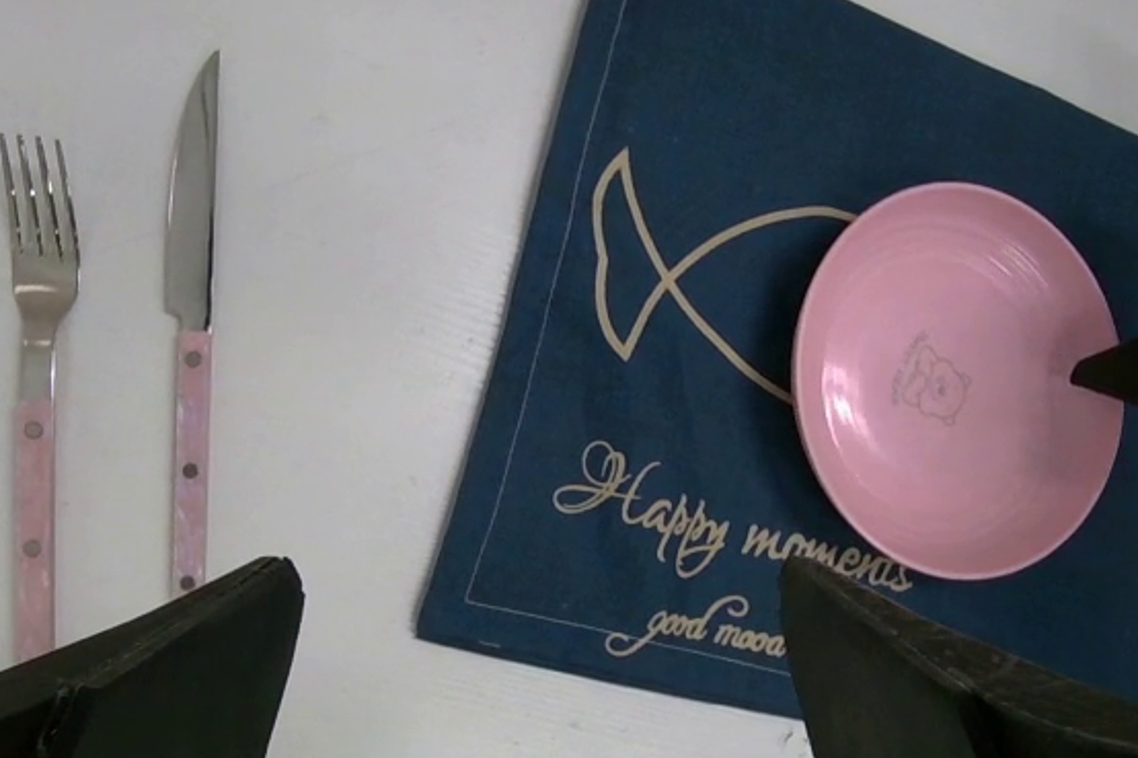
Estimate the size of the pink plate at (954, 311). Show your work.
Real size: about 19.9 cm
Edge pixels: (958, 183), (958, 578)
Apparent size = 578 - 183 = 395 px
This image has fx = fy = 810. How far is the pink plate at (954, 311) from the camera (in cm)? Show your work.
Distance from the camera = focal length * real size / apparent size = 810 * 19.9 / 395 = 40.8 cm
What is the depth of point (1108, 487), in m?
0.452
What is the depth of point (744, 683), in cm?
38.9
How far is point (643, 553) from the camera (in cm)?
37.7
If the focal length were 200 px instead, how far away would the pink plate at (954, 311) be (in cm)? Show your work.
Distance from the camera = focal length * real size / apparent size = 200 * 19.9 / 395 = 10.1 cm
